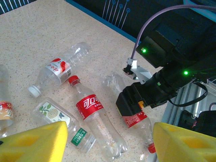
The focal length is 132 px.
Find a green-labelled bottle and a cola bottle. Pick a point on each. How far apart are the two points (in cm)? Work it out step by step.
Green-labelled bottle: pixel (57, 118), depth ≈ 29.8 cm
Cola bottle: pixel (93, 111), depth ≈ 32.4 cm
Difference in the image plane ≈ 7.8 cm
Depth difference = 32.4 - 29.8 = 2.6 cm
Distance = √(difference in the image plane² + depth difference²) = √(7.8² + 2.6²) = 8.2 cm
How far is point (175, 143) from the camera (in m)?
0.06
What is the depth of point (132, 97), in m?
0.30
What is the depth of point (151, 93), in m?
0.28
